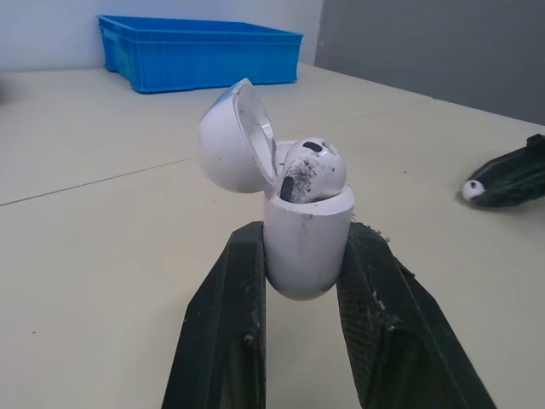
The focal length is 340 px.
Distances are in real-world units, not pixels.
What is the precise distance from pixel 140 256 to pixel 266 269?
12.8 cm

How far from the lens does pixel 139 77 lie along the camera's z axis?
1.492ft

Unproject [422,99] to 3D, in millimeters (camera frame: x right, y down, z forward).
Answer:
(306, -214, 688)

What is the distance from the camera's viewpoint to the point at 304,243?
7.1cm

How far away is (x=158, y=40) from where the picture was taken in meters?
0.440

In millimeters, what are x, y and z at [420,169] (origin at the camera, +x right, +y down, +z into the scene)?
(142, -33, 327)

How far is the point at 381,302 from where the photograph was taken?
2.41 inches

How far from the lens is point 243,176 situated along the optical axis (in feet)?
0.228

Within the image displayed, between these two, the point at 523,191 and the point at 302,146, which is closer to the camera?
the point at 302,146

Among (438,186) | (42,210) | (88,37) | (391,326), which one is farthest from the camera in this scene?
(88,37)

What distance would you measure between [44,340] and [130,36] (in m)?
0.414

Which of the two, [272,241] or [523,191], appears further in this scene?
[523,191]

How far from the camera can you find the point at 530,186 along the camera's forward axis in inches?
9.95

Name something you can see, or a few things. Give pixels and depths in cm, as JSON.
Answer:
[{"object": "seated earbud", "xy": [312, 169], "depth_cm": 6.9}, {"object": "earbud case", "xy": [306, 259], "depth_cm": 7.3}]

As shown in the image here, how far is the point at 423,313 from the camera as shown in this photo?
0.062 meters

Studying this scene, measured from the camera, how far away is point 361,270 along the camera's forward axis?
0.067 m

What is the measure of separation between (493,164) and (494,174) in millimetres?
10

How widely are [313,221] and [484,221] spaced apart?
0.240 m
